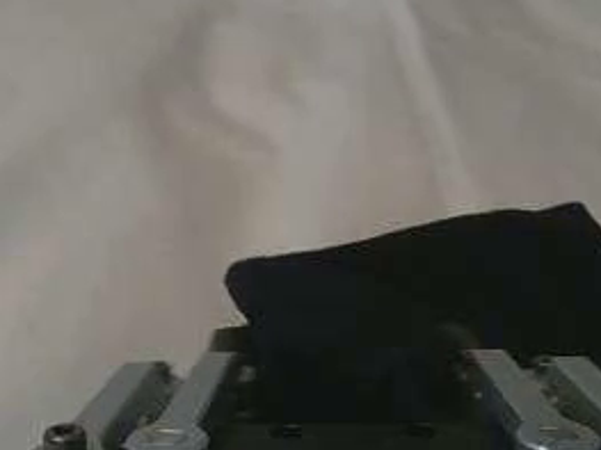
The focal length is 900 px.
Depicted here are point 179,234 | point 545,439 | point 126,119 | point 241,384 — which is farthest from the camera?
point 126,119

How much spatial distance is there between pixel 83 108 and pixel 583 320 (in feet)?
0.528

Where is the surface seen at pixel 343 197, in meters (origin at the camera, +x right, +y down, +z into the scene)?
(0.013, -0.009, 0.277)

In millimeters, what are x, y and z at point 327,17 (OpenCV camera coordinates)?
(11, -88, 375)

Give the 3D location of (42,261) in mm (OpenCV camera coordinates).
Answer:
(-65, 9, 228)

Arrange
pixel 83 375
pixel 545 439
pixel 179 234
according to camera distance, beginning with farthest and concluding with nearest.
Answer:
1. pixel 179 234
2. pixel 83 375
3. pixel 545 439

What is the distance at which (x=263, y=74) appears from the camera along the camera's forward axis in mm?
327

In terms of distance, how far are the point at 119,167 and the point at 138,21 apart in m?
0.098

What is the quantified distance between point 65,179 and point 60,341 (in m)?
0.059

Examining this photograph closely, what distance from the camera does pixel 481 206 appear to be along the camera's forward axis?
28.6 centimetres

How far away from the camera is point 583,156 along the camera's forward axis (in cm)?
33.2

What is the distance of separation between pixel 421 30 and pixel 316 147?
0.362ft

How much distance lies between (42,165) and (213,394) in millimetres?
125

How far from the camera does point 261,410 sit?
16.5cm

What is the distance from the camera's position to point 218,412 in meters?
0.149

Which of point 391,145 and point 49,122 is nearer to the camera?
point 49,122

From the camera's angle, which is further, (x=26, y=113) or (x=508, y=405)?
(x=26, y=113)

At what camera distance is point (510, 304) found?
243mm

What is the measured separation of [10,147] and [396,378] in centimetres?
14.4

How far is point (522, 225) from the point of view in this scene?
263mm

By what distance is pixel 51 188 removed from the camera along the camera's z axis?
9.78 inches

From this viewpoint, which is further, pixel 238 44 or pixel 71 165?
pixel 238 44

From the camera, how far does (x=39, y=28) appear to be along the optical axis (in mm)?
318
